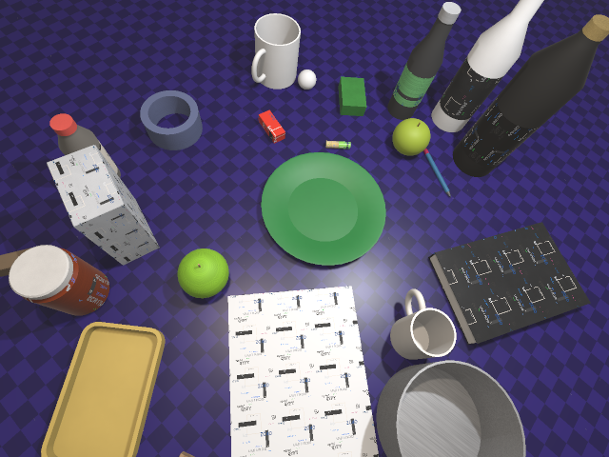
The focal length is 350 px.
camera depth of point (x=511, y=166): 738 mm.
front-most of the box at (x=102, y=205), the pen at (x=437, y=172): The box.
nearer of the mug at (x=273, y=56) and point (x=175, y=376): Point (x=175, y=376).
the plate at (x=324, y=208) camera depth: 648 mm.
